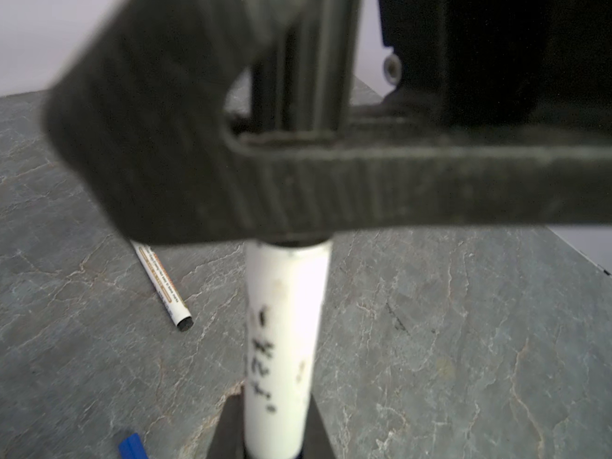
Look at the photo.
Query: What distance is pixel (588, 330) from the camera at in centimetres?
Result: Its depth is about 42.7 cm.
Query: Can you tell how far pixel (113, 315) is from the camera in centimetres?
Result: Approximately 23.5 cm.
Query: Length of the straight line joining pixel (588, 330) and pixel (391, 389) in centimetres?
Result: Around 29.6 cm, point to point.
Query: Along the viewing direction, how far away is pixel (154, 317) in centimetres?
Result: About 24.7 cm.
